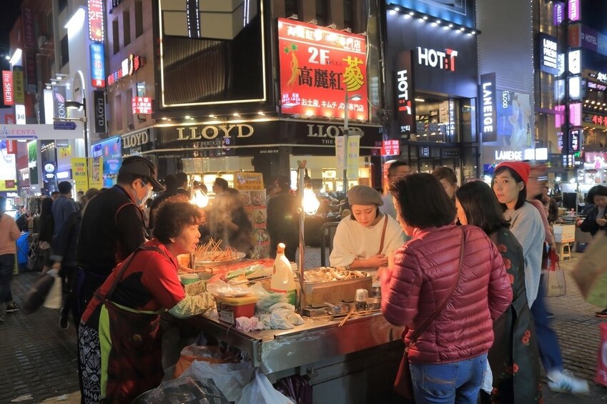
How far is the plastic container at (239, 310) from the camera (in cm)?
307.0
